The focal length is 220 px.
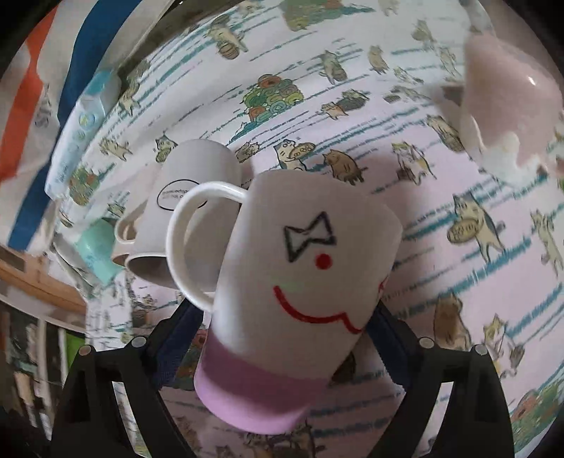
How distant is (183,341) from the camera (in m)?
0.08

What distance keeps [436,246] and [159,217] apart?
0.17m

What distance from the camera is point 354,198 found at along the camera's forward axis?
0.236 ft

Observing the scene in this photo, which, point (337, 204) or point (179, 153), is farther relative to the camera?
point (179, 153)

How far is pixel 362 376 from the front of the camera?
0.10m

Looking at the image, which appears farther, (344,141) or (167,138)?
(167,138)

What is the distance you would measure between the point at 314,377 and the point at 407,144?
175 mm

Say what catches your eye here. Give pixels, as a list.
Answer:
- pink cup (508,106)
- pink band (258,390)

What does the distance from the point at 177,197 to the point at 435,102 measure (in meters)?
0.25

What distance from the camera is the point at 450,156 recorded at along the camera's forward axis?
12.1 centimetres

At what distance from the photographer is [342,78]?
0.708 ft

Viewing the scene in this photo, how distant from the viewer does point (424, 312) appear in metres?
0.10

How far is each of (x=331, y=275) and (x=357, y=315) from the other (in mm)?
21

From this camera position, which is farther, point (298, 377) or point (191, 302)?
point (191, 302)

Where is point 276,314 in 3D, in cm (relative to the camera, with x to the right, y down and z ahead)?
(-0.2, 2.6, 6.9)

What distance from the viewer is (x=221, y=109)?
8.86 inches

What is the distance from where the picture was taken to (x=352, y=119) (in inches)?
7.12

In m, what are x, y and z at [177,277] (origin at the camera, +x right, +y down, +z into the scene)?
(-0.049, 0.018, 0.091)
